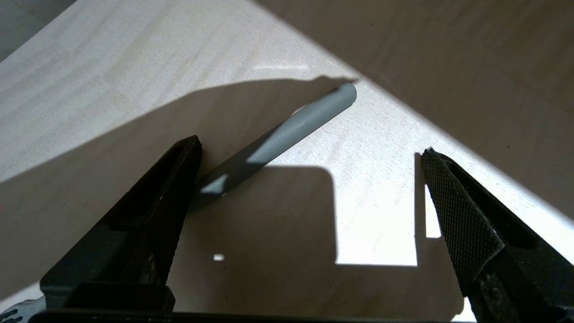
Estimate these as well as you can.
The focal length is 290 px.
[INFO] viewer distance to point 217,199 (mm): 131
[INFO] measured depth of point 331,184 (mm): 133
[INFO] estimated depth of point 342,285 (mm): 125
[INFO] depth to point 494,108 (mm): 142
